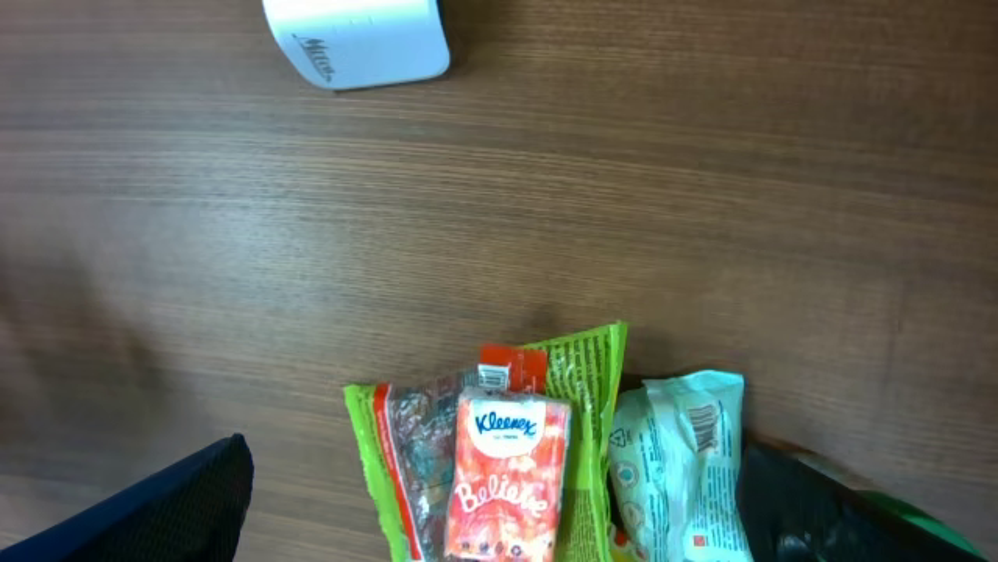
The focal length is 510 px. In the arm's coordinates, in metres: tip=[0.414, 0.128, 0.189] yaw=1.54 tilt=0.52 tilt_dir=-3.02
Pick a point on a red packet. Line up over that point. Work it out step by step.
Red packet: pixel (504, 509)
Going straight down, the gripper lands at: (522, 376)
Offset right in the picture ≈ -0.007 m
Offset up in the picture ≈ -0.055 m
Picture right, in the arm's axes = (cos(yaw), sin(yaw)) = (cos(1.54), sin(1.54)) = (0.031, 1.000)
Picture up, in the arm's axes = (-sin(yaw), cos(yaw)) = (-1.000, 0.031)
Move = offset right × picture right + offset up × picture up = -0.007 × (0.031, 1.000) + (-0.055) × (-1.000, 0.031) = (0.055, -0.009) m
Target = tip + move = (0.414, 0.128) + (0.055, -0.009) = (0.469, 0.119) m
Length of the move = √(0.055² + (-0.009)²) = 0.056 m
Lined up already (within 0.02 m)? 0.056 ≥ 0.02, so no
